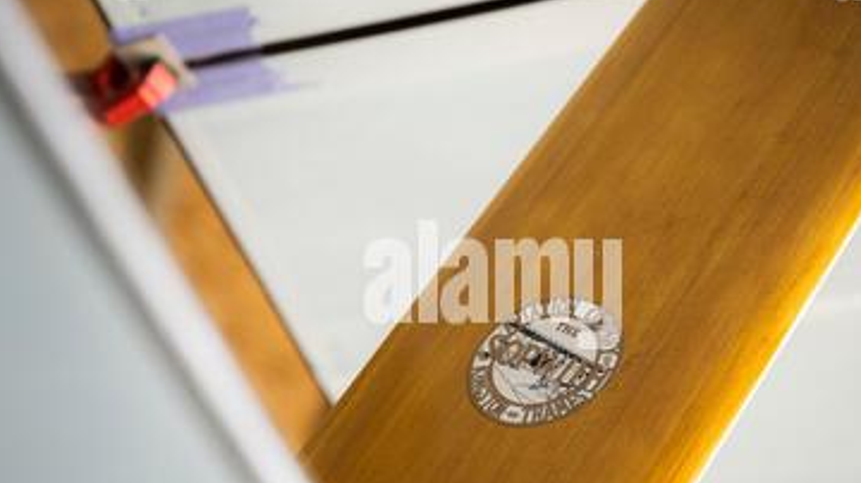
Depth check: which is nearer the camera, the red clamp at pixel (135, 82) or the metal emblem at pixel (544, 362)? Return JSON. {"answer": "metal emblem"}
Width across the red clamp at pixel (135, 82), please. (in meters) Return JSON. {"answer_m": 0.032}
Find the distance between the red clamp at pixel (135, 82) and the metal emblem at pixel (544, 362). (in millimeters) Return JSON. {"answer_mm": 261}
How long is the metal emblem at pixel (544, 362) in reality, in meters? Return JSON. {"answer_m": 0.054}
